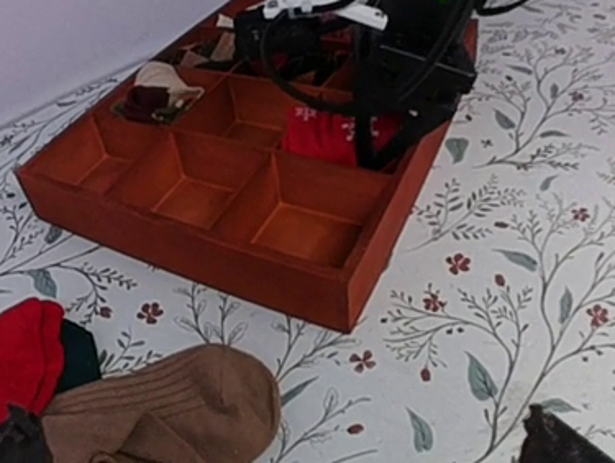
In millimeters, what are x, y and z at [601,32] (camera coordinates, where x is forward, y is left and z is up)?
(562, -346, 222)

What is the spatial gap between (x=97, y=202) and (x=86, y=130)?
9.8 centimetres

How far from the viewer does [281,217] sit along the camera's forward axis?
1.288 feet

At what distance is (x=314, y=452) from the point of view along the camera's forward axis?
0.271 metres

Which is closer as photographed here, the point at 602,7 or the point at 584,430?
the point at 584,430

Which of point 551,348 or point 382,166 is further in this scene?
point 382,166

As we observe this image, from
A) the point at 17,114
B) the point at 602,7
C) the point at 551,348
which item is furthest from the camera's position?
the point at 602,7

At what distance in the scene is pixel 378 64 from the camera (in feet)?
1.003

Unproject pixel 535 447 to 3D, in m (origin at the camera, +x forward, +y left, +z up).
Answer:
(0.092, -0.042, -0.040)

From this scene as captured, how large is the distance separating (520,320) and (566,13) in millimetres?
466

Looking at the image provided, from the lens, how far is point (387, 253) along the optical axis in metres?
0.351

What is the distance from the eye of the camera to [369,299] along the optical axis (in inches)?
13.29

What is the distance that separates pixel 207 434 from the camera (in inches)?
10.65

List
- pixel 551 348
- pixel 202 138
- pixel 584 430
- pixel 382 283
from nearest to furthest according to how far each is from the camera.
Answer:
pixel 584 430 → pixel 551 348 → pixel 382 283 → pixel 202 138

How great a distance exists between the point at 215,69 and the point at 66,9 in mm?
224

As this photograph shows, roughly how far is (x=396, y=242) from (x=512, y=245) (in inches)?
3.09

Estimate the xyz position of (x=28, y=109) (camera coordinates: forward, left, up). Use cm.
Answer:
(56.8, 31.6, 13.3)

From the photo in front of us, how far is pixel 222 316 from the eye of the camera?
338 mm

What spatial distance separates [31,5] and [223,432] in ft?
1.582

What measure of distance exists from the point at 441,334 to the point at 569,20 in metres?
0.473

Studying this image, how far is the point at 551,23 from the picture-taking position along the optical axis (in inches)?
22.96

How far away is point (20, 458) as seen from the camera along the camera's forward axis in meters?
0.085

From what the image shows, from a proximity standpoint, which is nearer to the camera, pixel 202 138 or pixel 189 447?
pixel 189 447
